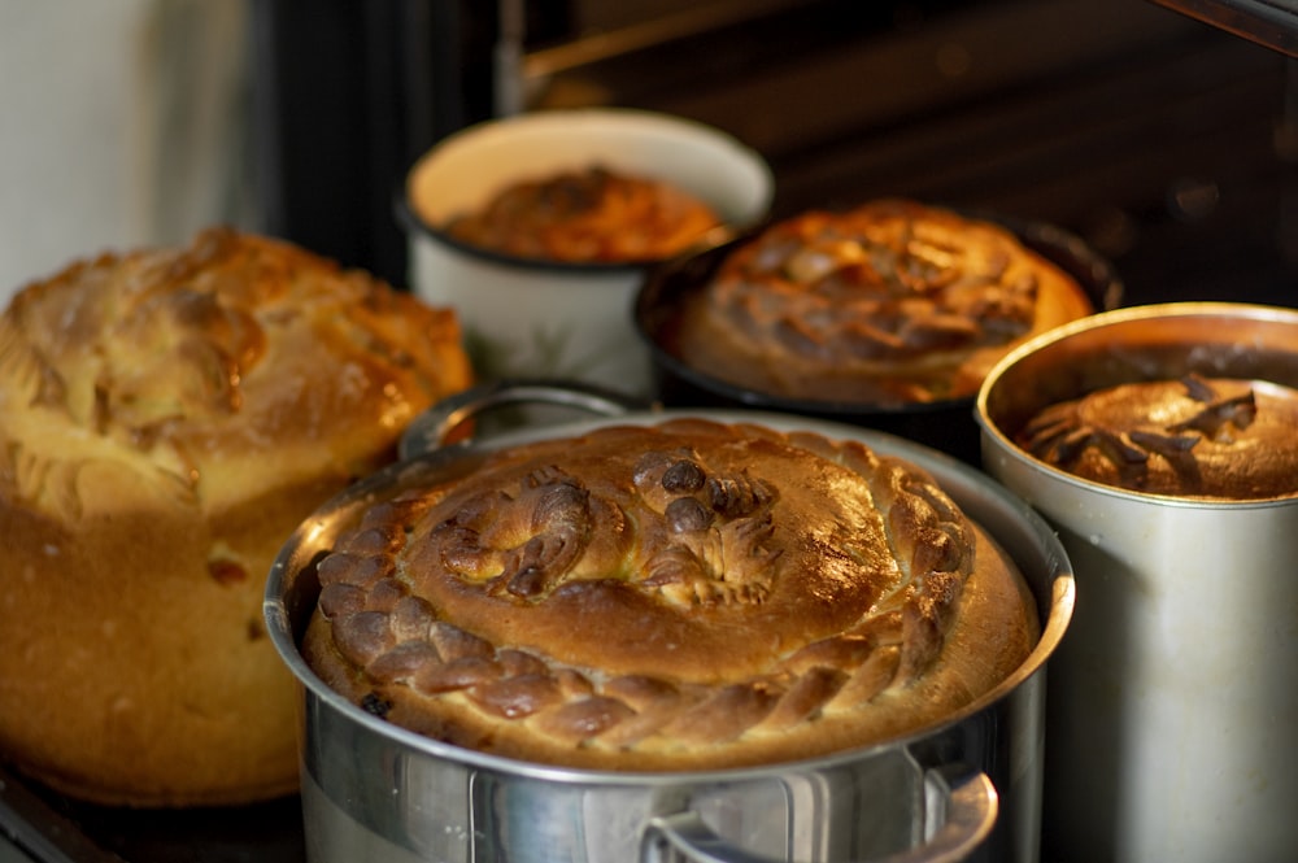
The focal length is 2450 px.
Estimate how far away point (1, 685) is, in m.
0.877
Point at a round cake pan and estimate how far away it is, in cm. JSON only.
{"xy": [892, 419], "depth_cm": 88.4}
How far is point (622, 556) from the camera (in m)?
0.760
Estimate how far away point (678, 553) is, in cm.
75.4
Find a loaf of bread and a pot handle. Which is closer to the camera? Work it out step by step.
Loaf of bread: at (671, 600), depth ≈ 74.3 cm
Pot handle: at (505, 396), depth ≈ 91.7 cm
Depths: 74.3 < 91.7
Closer to the camera: loaf of bread
